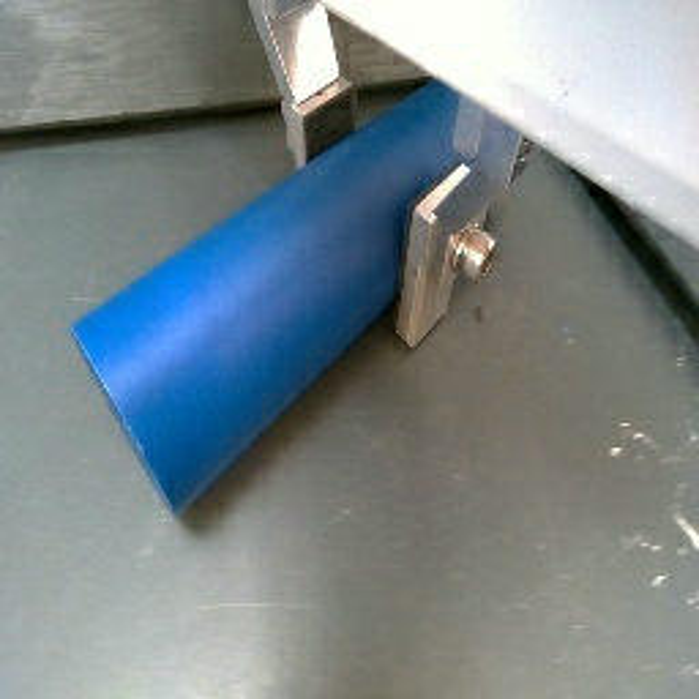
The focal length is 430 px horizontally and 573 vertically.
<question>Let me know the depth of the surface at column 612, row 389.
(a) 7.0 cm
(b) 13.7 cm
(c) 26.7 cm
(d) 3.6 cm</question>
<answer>b</answer>
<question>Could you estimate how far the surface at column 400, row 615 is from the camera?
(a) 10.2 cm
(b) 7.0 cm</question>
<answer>a</answer>
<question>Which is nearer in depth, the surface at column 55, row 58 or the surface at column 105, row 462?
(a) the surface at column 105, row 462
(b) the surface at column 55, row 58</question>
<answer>a</answer>
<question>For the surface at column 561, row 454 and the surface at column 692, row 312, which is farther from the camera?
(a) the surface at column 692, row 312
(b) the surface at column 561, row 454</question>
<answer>a</answer>
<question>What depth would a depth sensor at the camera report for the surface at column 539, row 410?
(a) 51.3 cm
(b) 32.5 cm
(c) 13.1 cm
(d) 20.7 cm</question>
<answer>c</answer>
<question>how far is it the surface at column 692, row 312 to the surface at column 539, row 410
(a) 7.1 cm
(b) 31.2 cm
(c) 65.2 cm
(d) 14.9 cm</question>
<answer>a</answer>
